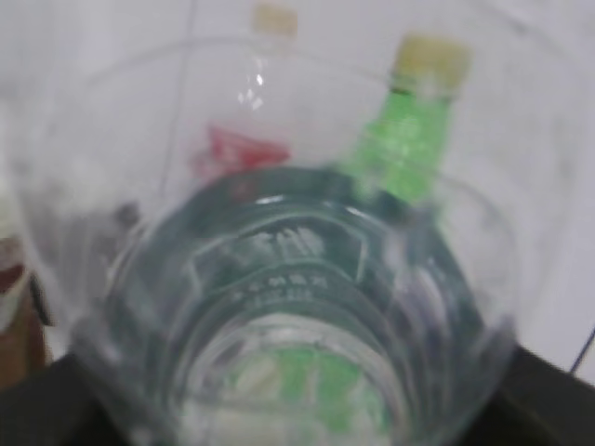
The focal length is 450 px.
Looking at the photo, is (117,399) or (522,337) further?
(522,337)

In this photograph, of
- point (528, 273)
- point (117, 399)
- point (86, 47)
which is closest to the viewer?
point (117, 399)

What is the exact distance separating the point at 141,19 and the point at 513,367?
0.864ft

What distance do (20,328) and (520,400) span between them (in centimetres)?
16.0

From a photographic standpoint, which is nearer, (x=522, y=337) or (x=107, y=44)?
(x=107, y=44)

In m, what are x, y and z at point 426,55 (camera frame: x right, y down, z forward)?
(0.081, -0.096, 0.293)

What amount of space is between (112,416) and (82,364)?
1.2cm

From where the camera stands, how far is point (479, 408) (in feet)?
0.233

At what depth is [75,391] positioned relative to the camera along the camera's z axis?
6.8cm

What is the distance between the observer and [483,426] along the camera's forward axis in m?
0.070

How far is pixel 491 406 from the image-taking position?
67 millimetres

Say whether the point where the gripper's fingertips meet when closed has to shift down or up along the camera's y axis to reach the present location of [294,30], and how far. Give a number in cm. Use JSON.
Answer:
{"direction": "up", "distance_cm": 13.4}

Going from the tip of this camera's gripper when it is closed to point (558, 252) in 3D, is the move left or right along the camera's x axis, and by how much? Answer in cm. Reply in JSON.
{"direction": "right", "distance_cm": 17.6}

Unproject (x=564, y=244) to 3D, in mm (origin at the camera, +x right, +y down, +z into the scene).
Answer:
(177, 26, 308)

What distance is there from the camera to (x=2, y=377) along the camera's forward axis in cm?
15.0

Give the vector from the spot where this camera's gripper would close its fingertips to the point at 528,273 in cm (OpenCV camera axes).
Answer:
(16.2, 2.2, 20.2)

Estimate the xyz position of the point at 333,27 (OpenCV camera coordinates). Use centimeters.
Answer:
(2.1, -11.1, 28.5)

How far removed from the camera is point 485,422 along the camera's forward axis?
0.226 ft

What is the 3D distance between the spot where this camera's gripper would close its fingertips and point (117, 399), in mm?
55

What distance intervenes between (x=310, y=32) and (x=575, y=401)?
0.260m

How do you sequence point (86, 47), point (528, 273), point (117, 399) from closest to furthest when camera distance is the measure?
point (117, 399), point (86, 47), point (528, 273)

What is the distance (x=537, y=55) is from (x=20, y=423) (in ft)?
1.055

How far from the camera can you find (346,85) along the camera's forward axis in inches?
11.42

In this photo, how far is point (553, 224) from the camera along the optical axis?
309mm

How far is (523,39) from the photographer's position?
290mm

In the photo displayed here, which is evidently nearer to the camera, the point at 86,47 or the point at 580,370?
the point at 86,47

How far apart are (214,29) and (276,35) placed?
38 mm
